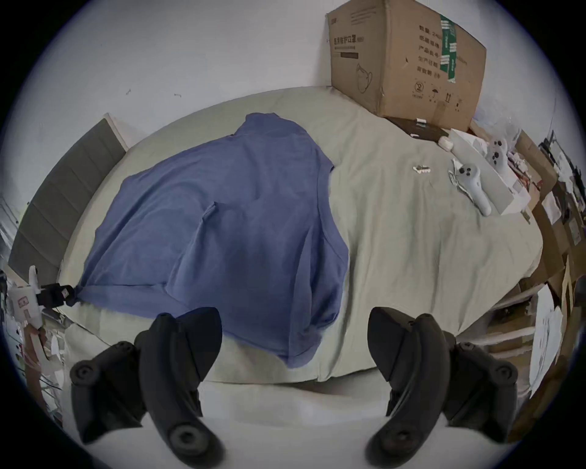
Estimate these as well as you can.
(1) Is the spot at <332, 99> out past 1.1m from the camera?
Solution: no
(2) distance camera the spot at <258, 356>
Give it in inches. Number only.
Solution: 5.8
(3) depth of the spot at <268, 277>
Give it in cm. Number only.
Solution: 19.2
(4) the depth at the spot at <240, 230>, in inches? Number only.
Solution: 9.0
